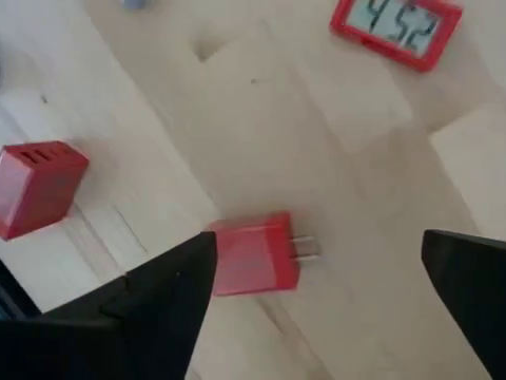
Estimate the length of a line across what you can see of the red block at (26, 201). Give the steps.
True span ≈ 6.6 cm
Opposite edges: (11, 237), (51, 142)
Span in pixels = √((51 − 11)² + (237 − 142)²) = 103 px
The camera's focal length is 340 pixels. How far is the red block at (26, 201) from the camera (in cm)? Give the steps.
Distance from the camera = focal length × true span ÷ span in pixels = 340 × 6.6 ÷ 103 = 21.8 cm
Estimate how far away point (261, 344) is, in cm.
25.6
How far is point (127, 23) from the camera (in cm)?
21.9
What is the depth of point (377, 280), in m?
0.231
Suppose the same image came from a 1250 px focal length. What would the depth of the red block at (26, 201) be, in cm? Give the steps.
Distance from the camera = focal length × true span ÷ span in pixels = 1250 × 6.6 ÷ 103 = 80.1 cm
